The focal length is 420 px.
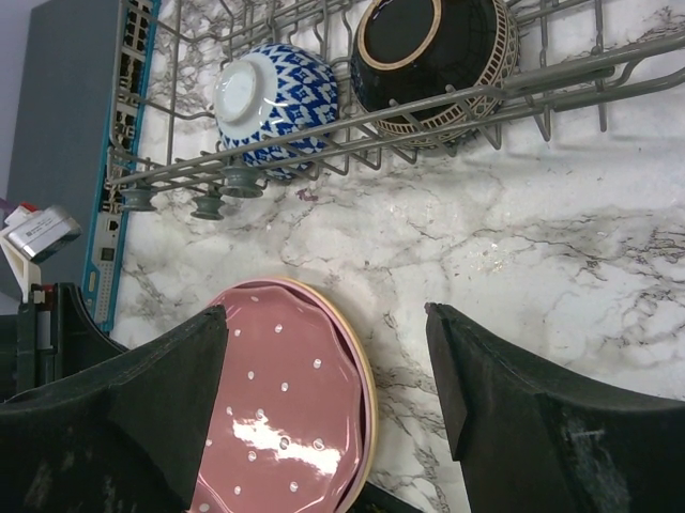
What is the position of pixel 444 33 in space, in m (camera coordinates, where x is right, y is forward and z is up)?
(0.054, 0.228, 0.124)

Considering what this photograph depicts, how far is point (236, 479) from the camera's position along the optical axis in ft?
1.086

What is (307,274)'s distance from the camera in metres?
0.359

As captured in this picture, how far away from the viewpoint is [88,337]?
314mm

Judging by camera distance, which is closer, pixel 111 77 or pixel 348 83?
pixel 348 83

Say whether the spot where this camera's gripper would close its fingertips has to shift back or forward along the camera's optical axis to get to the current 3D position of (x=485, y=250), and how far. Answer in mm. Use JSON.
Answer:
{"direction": "forward", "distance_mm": 127}

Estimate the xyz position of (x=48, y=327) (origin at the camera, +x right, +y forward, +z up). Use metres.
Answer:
(-0.213, 0.297, -0.049)

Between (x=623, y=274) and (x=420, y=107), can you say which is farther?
(x=623, y=274)

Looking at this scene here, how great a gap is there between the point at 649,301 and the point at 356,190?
20.7cm

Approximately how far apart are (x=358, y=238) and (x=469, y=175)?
9.7cm

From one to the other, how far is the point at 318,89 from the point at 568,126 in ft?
0.587

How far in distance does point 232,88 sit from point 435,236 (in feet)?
0.636

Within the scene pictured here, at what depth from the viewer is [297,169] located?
35.5cm

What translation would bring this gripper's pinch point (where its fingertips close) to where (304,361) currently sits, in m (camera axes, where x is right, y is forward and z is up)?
(-0.026, 0.175, -0.059)

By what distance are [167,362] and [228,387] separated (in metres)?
0.272

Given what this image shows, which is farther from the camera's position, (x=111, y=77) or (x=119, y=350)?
(x=111, y=77)

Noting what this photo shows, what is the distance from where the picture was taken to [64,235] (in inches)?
12.48

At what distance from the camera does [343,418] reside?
29.8 centimetres

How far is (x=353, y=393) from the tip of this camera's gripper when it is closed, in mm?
160

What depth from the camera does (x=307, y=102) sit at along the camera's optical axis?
317 mm

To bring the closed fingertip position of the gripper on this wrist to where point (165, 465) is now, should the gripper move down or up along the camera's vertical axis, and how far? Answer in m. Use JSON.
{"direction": "down", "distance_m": 0.029}

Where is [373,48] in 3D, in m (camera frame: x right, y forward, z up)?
(0.016, 0.249, 0.126)

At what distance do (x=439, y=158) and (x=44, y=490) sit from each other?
0.926 feet

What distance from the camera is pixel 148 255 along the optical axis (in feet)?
1.630

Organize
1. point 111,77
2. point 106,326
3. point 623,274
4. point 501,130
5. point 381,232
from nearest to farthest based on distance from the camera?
point 623,274 < point 501,130 < point 381,232 < point 111,77 < point 106,326

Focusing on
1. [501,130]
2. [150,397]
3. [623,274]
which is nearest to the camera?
[150,397]

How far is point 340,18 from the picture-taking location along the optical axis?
0.351 meters
